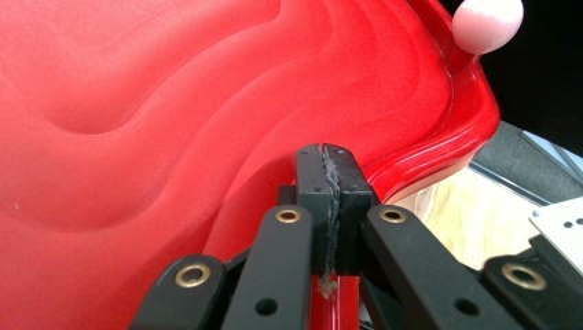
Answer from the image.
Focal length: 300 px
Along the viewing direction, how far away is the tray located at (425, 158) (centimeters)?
13.1 cm
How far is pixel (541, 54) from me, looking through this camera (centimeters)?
103.2 cm
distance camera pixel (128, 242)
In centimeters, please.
11.4 cm
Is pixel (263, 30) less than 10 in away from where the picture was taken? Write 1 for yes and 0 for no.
1
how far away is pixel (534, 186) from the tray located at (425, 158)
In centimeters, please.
158.1 cm
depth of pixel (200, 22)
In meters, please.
0.171 m
